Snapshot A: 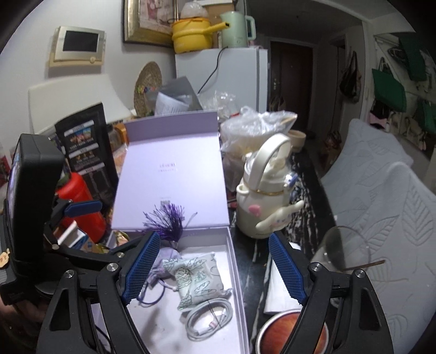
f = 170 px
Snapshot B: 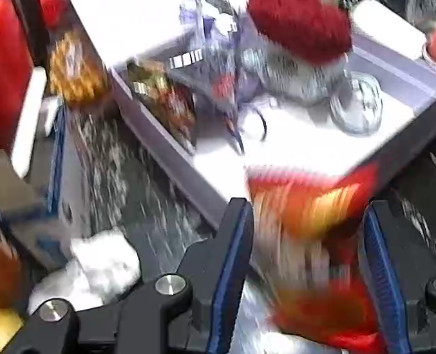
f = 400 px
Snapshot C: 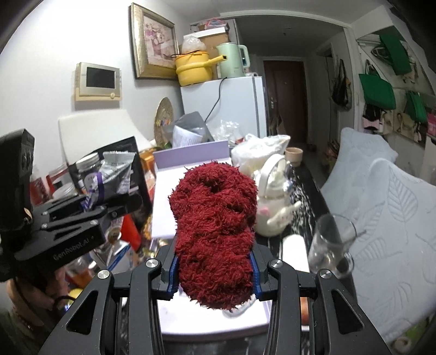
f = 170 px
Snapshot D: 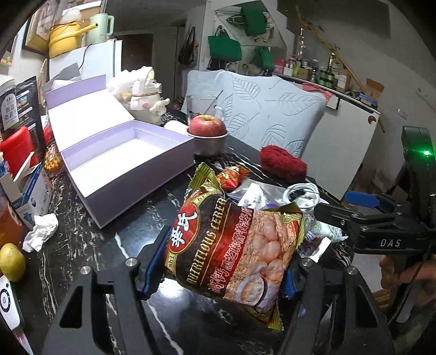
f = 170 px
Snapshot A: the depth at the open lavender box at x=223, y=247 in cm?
The open lavender box at x=223, y=247 sits about 29.8 cm away.

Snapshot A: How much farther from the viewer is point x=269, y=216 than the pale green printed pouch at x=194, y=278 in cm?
Close to 3.4 cm.

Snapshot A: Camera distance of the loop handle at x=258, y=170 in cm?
Looks like 22.2 cm.

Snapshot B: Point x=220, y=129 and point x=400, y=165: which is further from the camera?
I think point x=220, y=129.

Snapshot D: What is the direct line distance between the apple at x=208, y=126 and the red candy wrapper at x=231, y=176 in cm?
My estimate is 12.1 cm.

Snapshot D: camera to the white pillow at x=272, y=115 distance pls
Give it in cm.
Looks like 48.5 cm.

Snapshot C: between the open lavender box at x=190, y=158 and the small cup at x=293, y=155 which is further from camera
It's the small cup.

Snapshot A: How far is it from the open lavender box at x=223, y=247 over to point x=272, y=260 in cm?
About 9.4 cm apart.

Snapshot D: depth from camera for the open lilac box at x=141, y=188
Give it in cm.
Around 23.8 cm.

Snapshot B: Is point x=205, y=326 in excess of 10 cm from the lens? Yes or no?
no

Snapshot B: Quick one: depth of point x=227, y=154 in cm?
Point x=227, y=154 sits about 33.6 cm away.

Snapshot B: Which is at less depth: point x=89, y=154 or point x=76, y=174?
Point x=76, y=174 is closer.

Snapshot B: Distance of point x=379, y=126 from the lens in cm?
Roughly 33.4 cm from the viewpoint.

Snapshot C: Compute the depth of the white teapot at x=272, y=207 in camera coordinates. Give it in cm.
The depth is 33.7 cm.

